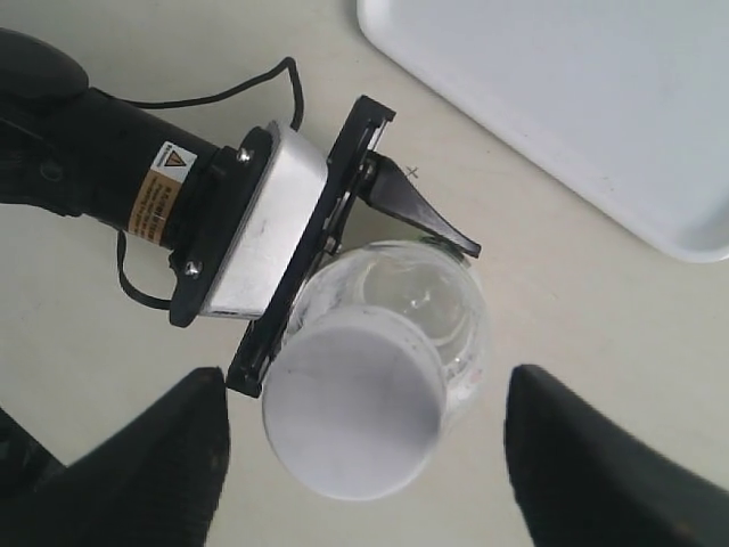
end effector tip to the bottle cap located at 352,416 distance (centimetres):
0.5
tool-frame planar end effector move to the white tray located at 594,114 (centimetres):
right 13.2 and up 3.5
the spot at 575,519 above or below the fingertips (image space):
below
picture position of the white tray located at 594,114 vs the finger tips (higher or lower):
higher
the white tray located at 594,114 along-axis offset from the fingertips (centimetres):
22.7
